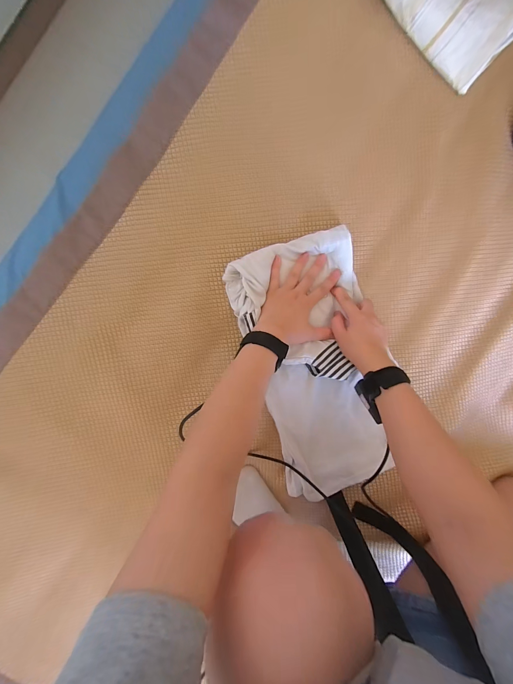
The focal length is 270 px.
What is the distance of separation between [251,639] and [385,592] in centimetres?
26.7

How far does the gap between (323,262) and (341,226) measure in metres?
0.06

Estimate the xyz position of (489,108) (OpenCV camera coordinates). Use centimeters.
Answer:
(36.6, -36.6, 42.5)

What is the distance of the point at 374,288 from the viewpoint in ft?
1.50

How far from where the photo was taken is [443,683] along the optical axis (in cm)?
17.9

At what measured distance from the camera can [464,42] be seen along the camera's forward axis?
39.0 centimetres

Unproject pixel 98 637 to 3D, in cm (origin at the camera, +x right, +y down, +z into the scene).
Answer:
(-9.1, 17.0, 15.6)

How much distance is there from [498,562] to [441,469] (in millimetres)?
74

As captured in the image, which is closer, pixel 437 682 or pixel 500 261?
pixel 437 682

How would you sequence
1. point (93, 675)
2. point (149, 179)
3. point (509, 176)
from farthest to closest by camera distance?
1. point (509, 176)
2. point (149, 179)
3. point (93, 675)

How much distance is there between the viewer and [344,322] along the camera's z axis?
43.8 cm

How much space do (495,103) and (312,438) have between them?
0.61 meters

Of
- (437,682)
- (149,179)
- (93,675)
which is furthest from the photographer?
(149,179)

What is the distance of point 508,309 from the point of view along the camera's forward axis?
1.583 ft

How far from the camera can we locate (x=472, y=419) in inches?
19.42

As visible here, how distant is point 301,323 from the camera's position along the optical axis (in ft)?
1.39

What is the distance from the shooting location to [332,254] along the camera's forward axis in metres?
0.42

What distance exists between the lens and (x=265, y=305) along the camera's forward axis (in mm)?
417

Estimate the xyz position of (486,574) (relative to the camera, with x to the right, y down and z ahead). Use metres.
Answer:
(0.184, 0.187, 0.218)

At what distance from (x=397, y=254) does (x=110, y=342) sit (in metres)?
0.48

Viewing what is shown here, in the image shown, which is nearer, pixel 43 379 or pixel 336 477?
pixel 43 379

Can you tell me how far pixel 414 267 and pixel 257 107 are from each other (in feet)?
1.15

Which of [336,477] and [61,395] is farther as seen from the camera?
[336,477]
